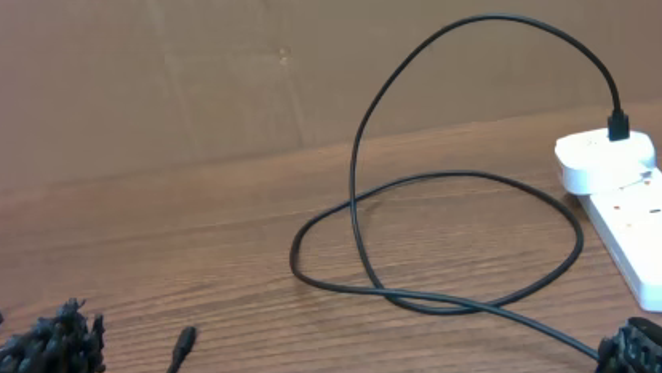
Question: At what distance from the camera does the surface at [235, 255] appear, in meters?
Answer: 0.484

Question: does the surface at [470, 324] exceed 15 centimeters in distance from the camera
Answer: Yes.

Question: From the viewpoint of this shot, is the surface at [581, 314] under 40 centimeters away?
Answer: Yes.

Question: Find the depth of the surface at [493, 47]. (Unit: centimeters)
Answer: 56.9

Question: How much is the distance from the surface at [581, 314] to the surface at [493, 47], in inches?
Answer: 13.5

